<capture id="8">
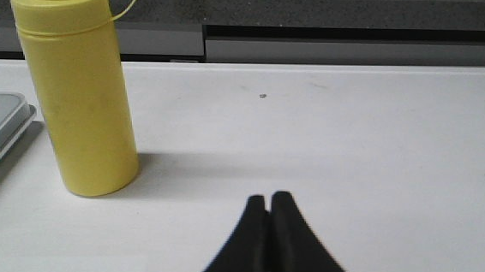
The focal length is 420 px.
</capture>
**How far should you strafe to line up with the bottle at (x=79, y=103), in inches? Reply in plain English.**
Just about 5.5 inches left.

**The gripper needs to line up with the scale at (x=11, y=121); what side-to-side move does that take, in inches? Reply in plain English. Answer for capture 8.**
Roughly 9.4 inches left for the scale at (x=11, y=121).

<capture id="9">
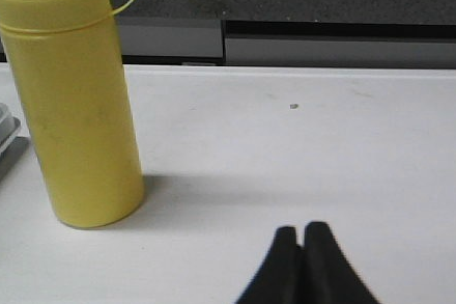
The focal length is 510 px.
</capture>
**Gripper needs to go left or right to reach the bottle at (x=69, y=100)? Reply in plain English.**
Left for the bottle at (x=69, y=100).

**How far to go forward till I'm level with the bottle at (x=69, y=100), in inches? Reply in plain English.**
Still 7.2 inches.

